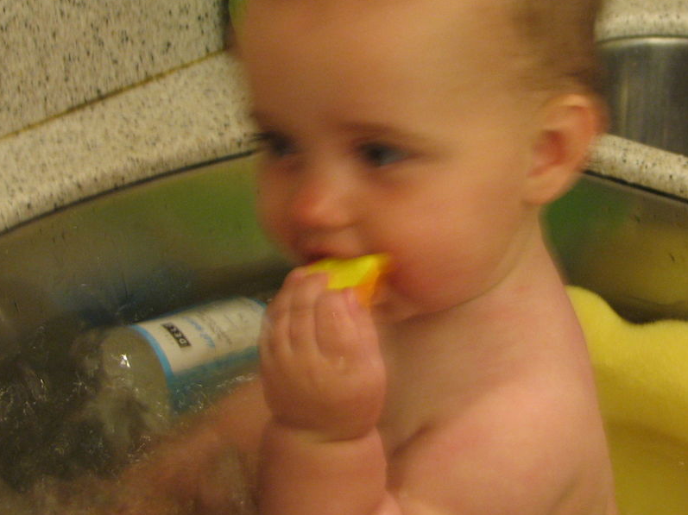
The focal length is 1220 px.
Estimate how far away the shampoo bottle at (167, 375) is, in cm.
87.4
